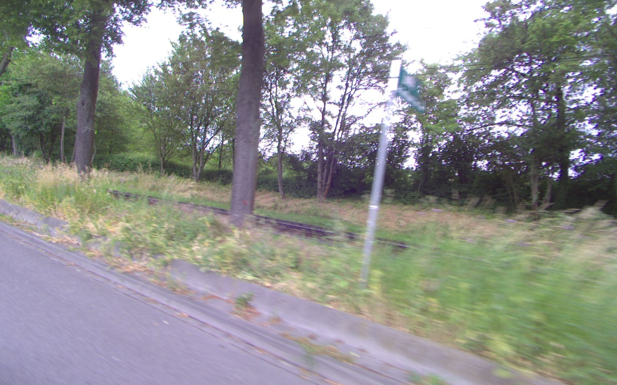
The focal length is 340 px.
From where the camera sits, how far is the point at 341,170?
23713mm

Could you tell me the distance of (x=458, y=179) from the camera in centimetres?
2136

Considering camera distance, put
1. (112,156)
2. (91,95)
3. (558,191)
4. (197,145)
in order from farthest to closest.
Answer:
1. (112,156)
2. (197,145)
3. (558,191)
4. (91,95)

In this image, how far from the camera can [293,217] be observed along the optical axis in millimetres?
18351

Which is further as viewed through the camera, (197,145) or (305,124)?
(197,145)

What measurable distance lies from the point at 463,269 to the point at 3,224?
886cm

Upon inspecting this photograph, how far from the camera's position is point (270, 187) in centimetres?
2556

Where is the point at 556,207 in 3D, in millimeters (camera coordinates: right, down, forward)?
(12998, 760, 17873)

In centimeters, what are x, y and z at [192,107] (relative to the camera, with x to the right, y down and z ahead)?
(-887, -626, 2565)

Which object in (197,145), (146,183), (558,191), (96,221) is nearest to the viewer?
(96,221)

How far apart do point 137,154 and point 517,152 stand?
1461 inches

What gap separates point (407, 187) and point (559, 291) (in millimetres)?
19155

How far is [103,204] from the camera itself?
353 inches

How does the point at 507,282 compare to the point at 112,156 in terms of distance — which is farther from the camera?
the point at 112,156

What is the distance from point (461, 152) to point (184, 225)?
58.7ft

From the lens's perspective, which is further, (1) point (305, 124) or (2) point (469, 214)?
(1) point (305, 124)

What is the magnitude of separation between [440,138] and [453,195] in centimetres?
454

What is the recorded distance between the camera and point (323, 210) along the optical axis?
19.5 metres

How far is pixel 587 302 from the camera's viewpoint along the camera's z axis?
311 centimetres

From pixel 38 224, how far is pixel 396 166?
18601 mm

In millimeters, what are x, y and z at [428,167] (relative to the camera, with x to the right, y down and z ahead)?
(7366, -1507, 20920)

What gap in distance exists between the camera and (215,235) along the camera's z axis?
6.51 m

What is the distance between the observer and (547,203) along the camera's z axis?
15.8 metres
